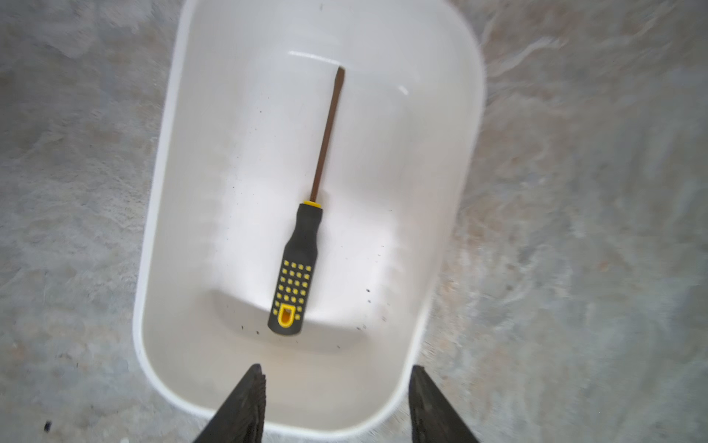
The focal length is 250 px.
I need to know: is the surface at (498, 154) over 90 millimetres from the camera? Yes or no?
Yes
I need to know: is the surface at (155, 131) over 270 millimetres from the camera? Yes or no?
No
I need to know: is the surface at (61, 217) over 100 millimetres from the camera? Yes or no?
Yes
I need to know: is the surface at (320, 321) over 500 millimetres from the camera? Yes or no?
No
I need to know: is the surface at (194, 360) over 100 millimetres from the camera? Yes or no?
Yes
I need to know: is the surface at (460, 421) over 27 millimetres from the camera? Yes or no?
Yes
